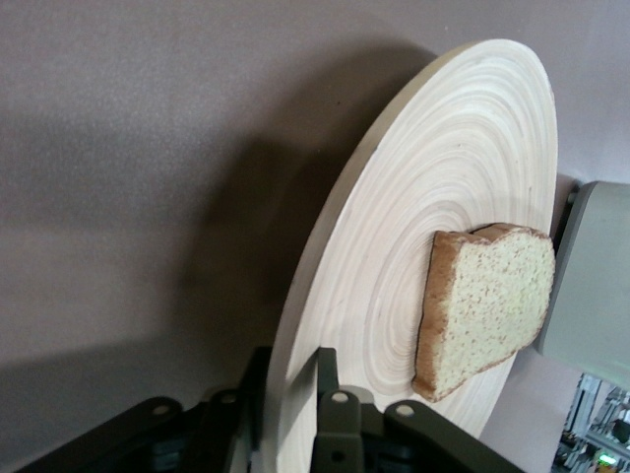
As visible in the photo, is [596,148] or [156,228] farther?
[596,148]

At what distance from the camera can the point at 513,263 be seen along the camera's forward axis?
26.3 centimetres

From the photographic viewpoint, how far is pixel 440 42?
0.715ft

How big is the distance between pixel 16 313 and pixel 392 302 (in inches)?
6.40

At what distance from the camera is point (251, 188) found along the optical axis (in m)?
0.153

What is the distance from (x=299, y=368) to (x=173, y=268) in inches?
2.27

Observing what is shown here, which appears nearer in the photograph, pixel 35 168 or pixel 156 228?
pixel 35 168

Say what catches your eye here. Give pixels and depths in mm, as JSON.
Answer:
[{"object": "plate", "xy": [434, 198], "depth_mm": 211}, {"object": "toast", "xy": [486, 306], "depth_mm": 253}]

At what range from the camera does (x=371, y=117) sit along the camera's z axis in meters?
0.193

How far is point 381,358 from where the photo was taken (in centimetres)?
21.4

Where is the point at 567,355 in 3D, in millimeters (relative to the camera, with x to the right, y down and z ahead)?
(324, 149, 491)

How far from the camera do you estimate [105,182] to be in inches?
4.58

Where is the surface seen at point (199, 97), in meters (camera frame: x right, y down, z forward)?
(-0.041, -0.049, 0.130)

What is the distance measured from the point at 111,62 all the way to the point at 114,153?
1.01 inches

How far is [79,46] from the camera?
10.4 centimetres

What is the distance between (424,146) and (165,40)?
0.397 feet

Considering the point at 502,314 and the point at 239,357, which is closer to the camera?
the point at 239,357

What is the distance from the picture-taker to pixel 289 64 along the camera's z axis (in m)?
0.152
